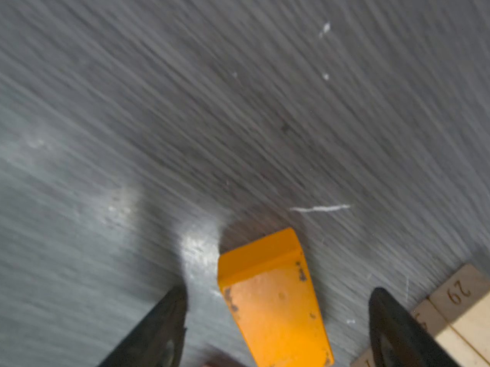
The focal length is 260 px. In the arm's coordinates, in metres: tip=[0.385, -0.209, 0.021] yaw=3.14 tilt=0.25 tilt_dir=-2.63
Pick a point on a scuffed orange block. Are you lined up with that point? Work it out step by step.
Scuffed orange block: at (275, 320)
Where the gripper would land: (271, 306)
Error right in the image ~ 0.001 m
Error up in the image ~ -0.001 m
Image right, in the arm's axes = (cos(yaw), sin(yaw)) = (cos(3.14), sin(3.14)) = (-1.000, 0.002)
Image up, in the arm's axes = (-sin(yaw), cos(yaw)) = (-0.002, -1.000)
Move = error right * image right + error up * image up = 0.001 * (-1.000, 0.002) + (-0.001) * (-0.002, -1.000) = (-0.001, 0.001) m
New position = tip + move = (0.385, -0.209) + (-0.001, 0.001) = (0.384, -0.208) m
Length of the move = sqrt((-0.001)**2 + 0.001**2) = 0.001 m
Lined up (within 0.02 m)? 0.001 < 0.02, so yes
